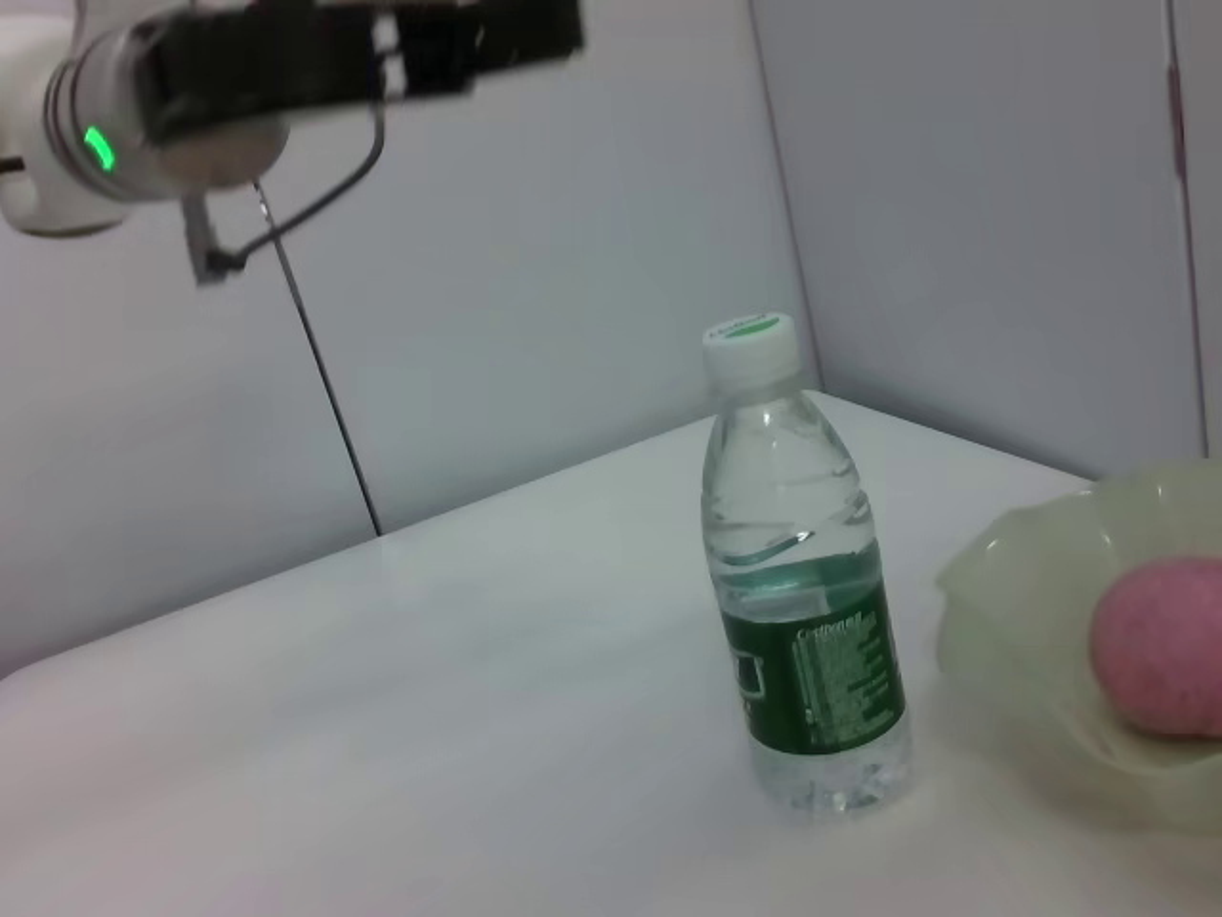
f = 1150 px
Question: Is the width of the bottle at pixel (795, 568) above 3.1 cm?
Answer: yes

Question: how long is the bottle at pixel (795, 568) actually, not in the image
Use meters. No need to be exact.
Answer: 0.18 m

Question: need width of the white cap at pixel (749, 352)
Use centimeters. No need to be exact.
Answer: 3 cm

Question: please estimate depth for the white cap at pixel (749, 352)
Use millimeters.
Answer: 366 mm

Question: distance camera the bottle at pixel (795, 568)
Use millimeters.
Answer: 378 mm

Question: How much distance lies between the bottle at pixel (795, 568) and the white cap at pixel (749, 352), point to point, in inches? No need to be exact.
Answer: 3 in

